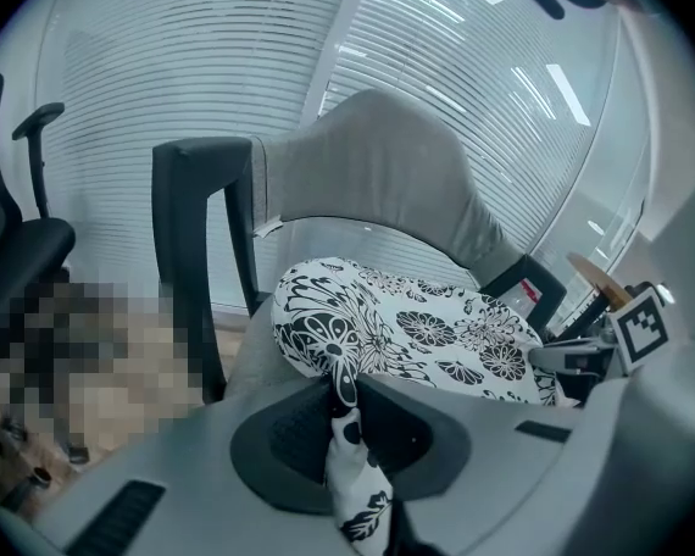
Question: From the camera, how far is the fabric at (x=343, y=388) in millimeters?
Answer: Approximately 88 millimetres

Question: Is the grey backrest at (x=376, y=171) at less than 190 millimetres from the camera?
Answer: No

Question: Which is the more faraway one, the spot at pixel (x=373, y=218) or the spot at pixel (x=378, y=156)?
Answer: The spot at pixel (x=373, y=218)

